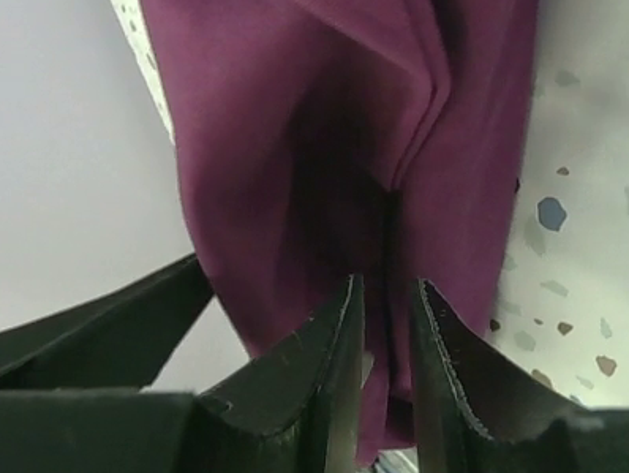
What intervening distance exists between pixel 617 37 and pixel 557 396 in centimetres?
11.1

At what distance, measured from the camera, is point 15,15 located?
68.0 cm

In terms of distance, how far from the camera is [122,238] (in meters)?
0.816

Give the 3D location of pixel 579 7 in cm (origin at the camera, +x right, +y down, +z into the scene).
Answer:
(7.0, -6.1, 15.6)

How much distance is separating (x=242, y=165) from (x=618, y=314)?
134 millimetres

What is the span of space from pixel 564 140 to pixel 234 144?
100 mm

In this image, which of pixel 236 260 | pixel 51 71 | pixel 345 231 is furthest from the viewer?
pixel 51 71

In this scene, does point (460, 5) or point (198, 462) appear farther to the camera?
point (460, 5)

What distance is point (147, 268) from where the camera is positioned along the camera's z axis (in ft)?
2.775

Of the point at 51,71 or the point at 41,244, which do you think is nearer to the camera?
the point at 51,71

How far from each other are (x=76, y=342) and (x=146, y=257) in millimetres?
669

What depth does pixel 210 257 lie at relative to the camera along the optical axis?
19.3 cm

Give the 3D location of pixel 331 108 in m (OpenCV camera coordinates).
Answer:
(0.005, -0.036, 0.173)

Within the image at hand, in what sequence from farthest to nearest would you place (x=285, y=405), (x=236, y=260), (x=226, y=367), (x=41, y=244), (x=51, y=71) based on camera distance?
(x=226, y=367) > (x=41, y=244) > (x=51, y=71) > (x=236, y=260) > (x=285, y=405)

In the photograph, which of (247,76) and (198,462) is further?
(247,76)

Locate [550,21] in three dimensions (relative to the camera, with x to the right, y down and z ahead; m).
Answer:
(0.067, -0.061, 0.167)

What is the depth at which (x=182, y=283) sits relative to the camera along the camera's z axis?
21.3 centimetres

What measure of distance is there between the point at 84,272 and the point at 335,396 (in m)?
0.784

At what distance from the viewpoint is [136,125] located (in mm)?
776

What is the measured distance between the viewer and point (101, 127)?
75.8 cm

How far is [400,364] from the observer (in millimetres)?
257

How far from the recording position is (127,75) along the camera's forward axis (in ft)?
2.458

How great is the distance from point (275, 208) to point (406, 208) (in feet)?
0.134
